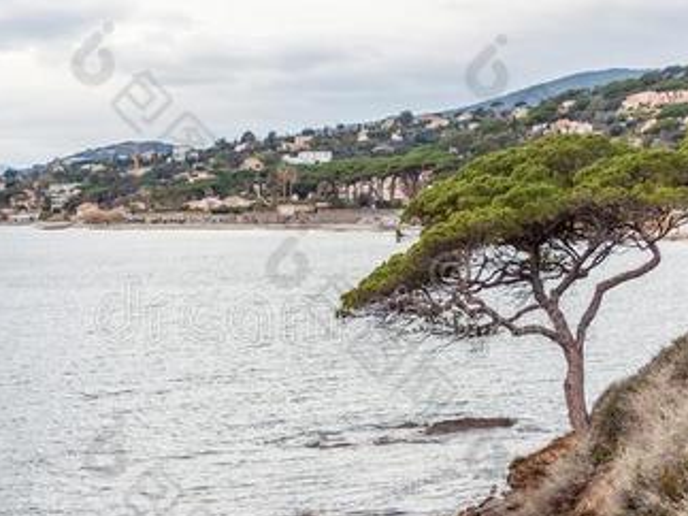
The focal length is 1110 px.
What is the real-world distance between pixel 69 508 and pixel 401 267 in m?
10.8

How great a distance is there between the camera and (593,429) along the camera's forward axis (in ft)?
51.7

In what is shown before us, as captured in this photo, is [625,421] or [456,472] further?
[456,472]

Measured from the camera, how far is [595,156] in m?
21.5

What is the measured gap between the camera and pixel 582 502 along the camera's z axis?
14.4 metres

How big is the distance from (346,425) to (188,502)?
8.36 metres

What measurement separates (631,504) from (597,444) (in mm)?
5300

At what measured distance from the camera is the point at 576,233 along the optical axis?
20831mm

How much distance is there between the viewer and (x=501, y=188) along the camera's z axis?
20667 mm

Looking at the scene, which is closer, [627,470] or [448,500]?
[627,470]

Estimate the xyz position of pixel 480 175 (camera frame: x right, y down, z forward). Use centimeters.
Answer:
(266, -160, 2175)

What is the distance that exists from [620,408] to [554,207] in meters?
5.03

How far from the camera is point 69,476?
29.2m

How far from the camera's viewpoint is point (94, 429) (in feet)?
116

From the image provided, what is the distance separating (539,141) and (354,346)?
28.7 m

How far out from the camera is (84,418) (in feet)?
123

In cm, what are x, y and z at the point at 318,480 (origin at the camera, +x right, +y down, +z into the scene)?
(-61, 530, 2623)

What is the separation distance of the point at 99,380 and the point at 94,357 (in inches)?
299

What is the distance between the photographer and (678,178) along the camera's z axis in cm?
1900

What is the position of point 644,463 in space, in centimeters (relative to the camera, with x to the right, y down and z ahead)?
(282, 193, 1033)

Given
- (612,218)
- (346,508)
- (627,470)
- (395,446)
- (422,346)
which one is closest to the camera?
(627,470)

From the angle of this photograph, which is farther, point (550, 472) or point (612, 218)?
point (612, 218)

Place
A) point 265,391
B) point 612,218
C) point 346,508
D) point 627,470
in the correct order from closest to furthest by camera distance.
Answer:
point 627,470
point 612,218
point 346,508
point 265,391
